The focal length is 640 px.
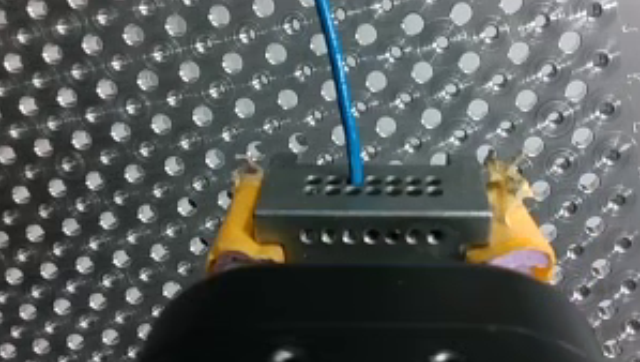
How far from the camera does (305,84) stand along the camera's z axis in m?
0.28

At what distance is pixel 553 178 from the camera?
27.1 centimetres

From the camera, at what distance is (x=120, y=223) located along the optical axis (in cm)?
31.9

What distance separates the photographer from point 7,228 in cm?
33.2

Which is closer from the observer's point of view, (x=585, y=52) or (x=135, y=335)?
(x=585, y=52)

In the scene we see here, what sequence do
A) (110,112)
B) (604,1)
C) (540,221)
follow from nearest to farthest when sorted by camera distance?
(604,1), (540,221), (110,112)

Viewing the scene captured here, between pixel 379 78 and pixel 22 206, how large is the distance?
18.7 centimetres

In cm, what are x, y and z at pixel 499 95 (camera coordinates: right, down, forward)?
(7.6, -3.6, 26.4)

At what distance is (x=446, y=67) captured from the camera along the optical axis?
10.44 inches

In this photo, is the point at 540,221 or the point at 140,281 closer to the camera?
the point at 540,221

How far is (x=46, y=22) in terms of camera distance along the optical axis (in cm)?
29.5

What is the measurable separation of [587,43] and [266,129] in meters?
0.14

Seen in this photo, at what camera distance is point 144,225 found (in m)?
0.32

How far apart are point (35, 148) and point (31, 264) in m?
0.06

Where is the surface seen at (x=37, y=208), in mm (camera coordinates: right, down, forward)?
(-137, 13, 326)

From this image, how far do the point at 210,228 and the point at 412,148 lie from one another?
104 millimetres

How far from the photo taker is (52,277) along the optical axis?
1.103ft

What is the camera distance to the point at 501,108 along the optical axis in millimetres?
266

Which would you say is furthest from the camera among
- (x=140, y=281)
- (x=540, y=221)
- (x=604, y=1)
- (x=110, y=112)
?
(x=140, y=281)

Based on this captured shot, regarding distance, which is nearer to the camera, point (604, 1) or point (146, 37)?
point (604, 1)

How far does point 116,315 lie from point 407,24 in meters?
0.21

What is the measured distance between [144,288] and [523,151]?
0.639ft

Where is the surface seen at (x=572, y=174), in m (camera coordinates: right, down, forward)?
(0.108, -0.003, 0.268)
